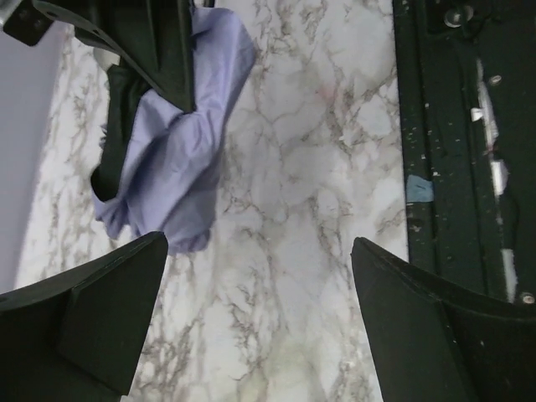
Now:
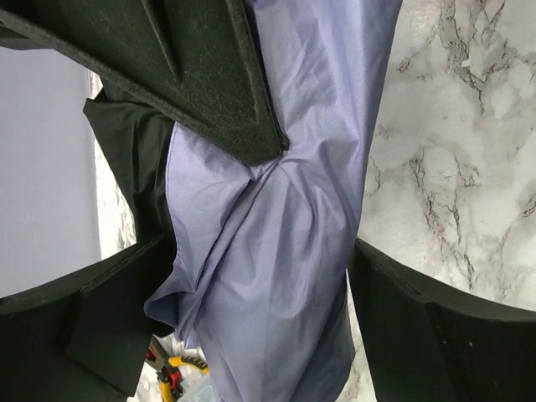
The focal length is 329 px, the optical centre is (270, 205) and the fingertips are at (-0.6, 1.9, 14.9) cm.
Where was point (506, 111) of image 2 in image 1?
[364, 167]
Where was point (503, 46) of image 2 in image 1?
[361, 130]
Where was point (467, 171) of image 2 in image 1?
[344, 205]
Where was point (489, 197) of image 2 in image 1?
[358, 222]
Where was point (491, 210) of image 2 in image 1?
[360, 231]
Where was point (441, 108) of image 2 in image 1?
[328, 164]
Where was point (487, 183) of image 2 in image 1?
[356, 213]
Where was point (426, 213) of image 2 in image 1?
[319, 235]
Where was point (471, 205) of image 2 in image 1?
[347, 228]
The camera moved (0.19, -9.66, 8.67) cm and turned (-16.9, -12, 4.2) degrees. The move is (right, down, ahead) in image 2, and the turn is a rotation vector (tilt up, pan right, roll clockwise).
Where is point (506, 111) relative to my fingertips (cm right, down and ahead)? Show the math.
In image 1: (364, 167)
Lens distortion: small
Corrected for the turn = (364, 167) rotated by (16.9, 12, -4.2) degrees = (450, 42)
Disparity in y = 42 − 111 = -69 px
Pixels from centre = 42 − 205 = -163 px
Depth = (focal length × move down − pixels from centre × move ahead) ÷ disparity = (329 × (-9.66) − (-163) × 8.67) ÷ (-69) = (-3178.14 − (-1413.21)) ÷ (-69) = -1764.93 ÷ (-69) = 25.6 cm
Right of the camera ≈ 18.6 cm
Down from the camera ≈ -7.4 cm
Offset = (right, down, depth) − fingertips = (18.6, -7.4, 25.6) − (-0.6, 1.9, 14.9) = (19.2, -9.3, 10.7) cm
Would closing now pinch that exact spot? no
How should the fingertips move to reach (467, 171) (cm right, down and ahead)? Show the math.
In image 1: (344, 205)
Lens distortion: small
Corrected for the turn = (344, 205) rotated by (16.9, 12, -4.2) degrees = (423, 92)
Disparity in y = 92 − 171 = -79 px
Pixels from centre = 92 − 205 = -113 px
Depth = (focal length × move down − pixels from centre × move ahead) ÷ disparity = (329 × (-9.66) − (-113) × 8.67) ÷ (-79) = (-3178.14 − (-979.71)) ÷ (-79) = -2198.43 ÷ (-79) = 27.8 cm
Right of the camera ≈ 16.9 cm
Down from the camera ≈ -2.9 cm
Offset = (right, down, depth) − fingertips = (16.9, -2.9, 27.8) − (-0.6, 1.9, 14.9) = (17.5, -4.8, 12.9) cm
Would closing now pinch that exact spot? no
